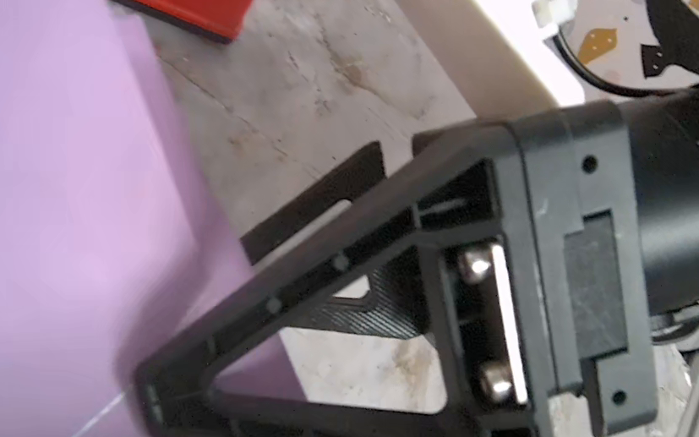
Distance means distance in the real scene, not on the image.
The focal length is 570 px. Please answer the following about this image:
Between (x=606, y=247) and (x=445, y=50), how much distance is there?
0.073 metres

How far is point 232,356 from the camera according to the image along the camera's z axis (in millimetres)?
105

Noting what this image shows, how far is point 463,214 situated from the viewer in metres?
0.099

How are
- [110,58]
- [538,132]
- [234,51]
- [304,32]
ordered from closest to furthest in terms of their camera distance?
[538,132]
[110,58]
[234,51]
[304,32]

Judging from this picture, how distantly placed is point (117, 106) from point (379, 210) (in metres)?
0.060

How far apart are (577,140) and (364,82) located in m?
0.234

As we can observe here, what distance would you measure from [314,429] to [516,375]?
40 millimetres

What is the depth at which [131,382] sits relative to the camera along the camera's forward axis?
111mm

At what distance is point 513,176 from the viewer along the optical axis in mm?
95

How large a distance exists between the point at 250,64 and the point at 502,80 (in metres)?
0.153

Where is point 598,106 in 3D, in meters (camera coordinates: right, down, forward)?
(0.046, -0.019, 0.108)

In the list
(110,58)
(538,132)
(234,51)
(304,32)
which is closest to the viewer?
(538,132)

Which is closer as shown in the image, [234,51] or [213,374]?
[213,374]

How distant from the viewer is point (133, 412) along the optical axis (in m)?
0.109

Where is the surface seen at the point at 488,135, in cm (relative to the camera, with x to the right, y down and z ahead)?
(2.3, -1.2, 9.7)

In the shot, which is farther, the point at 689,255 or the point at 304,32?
the point at 304,32

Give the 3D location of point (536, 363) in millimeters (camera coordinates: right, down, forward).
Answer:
(33, 24, 98)

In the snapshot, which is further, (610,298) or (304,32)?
(304,32)

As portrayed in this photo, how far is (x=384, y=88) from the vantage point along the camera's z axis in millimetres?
336

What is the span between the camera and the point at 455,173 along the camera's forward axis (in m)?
0.096

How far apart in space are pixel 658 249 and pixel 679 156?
0.022 metres

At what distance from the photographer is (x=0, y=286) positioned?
9.5 centimetres

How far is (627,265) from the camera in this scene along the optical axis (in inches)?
4.24
